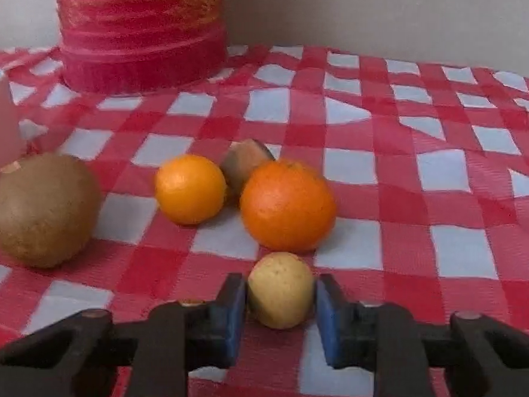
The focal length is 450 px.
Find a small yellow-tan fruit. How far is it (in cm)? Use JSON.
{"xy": [280, 279], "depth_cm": 13.3}
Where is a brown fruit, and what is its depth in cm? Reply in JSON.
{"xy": [45, 203], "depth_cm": 16.5}
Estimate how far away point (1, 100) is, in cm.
21.9
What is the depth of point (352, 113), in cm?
29.1
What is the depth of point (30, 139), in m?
0.27
